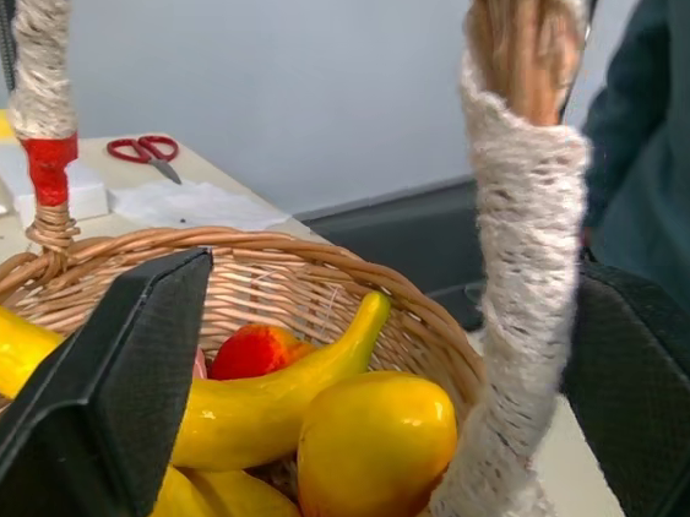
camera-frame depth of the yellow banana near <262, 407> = 19cm
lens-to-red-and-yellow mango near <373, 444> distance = 16cm
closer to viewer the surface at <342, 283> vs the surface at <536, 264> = the surface at <536, 264>
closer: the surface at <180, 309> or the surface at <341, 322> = the surface at <180, 309>
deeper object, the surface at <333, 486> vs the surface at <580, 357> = the surface at <333, 486>
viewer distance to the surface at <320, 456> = 16cm
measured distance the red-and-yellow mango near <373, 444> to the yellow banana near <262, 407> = 6cm
